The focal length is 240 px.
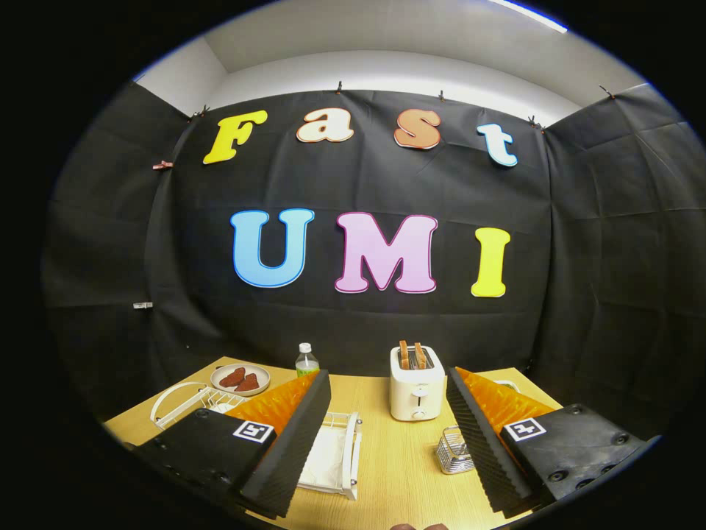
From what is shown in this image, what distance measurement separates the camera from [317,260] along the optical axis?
2.737 ft

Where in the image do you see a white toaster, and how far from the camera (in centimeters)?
(417, 390), 44.4 centimeters

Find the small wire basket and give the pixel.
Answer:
(454, 450)

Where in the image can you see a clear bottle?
(306, 361)

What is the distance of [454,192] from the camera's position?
2.717 ft

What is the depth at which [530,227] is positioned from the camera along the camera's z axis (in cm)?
81.5

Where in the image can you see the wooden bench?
[398, 471]

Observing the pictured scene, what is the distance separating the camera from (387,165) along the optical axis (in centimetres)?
83.6

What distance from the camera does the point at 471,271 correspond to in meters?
0.825

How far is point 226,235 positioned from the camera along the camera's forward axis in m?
0.852

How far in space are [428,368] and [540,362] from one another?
0.768 meters

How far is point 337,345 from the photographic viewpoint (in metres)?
0.831

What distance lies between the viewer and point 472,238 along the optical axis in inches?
32.49

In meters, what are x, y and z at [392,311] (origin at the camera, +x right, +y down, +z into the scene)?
(0.136, 0.189, 0.828)

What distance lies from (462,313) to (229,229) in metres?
0.974

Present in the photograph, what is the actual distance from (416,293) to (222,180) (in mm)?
952

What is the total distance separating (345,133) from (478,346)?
1132 mm

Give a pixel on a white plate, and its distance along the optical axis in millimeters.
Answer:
(241, 380), 627 millimeters

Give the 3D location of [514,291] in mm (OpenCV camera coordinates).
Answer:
(656, 123, 822)
